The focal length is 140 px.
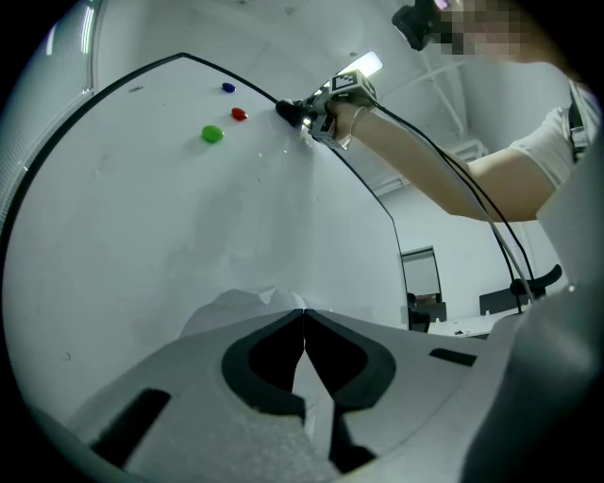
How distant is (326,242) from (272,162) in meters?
0.16

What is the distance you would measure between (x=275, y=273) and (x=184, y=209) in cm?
11.3

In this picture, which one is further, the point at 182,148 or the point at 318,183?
the point at 318,183

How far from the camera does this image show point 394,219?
210.4 centimetres

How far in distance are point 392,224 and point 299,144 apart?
0.78 metres

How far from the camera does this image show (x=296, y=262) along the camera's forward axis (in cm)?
18.5

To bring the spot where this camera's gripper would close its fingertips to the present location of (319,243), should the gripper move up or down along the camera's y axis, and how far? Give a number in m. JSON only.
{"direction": "up", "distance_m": 0.052}

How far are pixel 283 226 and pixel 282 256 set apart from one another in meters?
0.04

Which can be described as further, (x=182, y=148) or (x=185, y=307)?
(x=182, y=148)

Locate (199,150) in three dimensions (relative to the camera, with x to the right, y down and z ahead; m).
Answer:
(-0.119, -0.108, 0.126)

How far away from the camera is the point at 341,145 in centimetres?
26.2

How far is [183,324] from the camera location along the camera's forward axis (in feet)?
0.28

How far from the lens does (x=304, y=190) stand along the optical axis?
239mm

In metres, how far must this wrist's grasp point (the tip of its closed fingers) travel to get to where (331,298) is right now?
0.12

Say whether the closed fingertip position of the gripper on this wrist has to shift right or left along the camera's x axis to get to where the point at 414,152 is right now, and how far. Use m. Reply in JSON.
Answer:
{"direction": "right", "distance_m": 0.185}

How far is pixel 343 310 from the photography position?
8.86 inches

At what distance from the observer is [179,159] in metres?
0.11

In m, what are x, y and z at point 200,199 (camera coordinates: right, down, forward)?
(-0.101, -0.043, 0.120)

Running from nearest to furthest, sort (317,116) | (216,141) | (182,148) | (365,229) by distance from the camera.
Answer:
(182,148)
(216,141)
(317,116)
(365,229)

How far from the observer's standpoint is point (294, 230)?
7.76 inches

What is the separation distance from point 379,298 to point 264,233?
14.28 inches

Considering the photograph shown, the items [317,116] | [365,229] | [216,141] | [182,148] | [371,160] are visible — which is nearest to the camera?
[182,148]

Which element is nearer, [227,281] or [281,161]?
[227,281]

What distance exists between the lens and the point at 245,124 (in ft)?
0.60

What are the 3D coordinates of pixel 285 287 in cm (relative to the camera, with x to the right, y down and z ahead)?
(-2.0, 5.2, 16.2)

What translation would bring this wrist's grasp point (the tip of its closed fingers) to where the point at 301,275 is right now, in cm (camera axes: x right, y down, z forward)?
(-1.0, -1.0, 7.3)
